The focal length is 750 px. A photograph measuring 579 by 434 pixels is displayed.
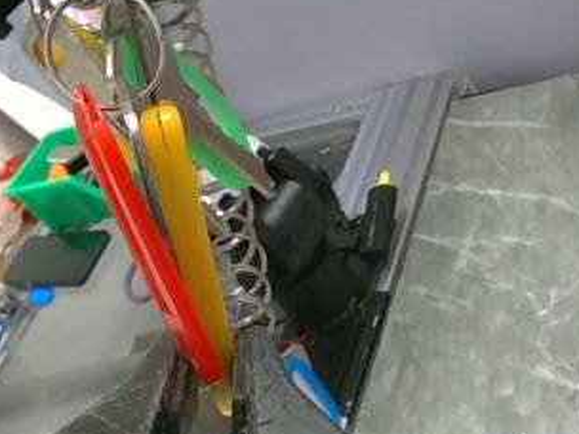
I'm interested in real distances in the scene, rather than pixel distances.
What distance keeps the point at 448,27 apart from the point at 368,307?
1.001 feet

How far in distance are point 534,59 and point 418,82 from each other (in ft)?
0.380

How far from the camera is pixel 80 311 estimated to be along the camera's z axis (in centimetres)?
83.2

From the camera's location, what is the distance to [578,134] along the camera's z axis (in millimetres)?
621

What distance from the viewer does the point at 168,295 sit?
0.393ft

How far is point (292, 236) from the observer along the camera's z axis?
0.513m

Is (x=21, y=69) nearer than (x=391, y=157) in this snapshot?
Yes

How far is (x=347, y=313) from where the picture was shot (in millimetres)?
586

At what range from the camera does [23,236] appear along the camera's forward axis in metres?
2.866

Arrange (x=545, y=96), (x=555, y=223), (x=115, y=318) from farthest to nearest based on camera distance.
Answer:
(x=115, y=318), (x=545, y=96), (x=555, y=223)

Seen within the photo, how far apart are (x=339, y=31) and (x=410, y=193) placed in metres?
0.213

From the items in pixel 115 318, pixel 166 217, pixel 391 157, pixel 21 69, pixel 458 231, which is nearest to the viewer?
pixel 166 217

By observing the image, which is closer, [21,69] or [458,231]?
[21,69]

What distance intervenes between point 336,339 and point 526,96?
291mm

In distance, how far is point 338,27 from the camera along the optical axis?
0.779 meters

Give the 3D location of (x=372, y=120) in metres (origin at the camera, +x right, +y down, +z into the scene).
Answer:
(0.084, -0.098, 0.778)

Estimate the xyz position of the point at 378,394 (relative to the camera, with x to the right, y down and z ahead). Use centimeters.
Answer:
(6.3, 12.8, 53.7)

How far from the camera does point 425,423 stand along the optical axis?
19.74 inches

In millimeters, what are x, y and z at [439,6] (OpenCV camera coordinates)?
(140, -199, 723)

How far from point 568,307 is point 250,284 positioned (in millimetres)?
217

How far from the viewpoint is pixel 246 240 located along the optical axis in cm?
50.7

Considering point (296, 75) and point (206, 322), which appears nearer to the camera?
point (206, 322)

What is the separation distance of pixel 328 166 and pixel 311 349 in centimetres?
27.5
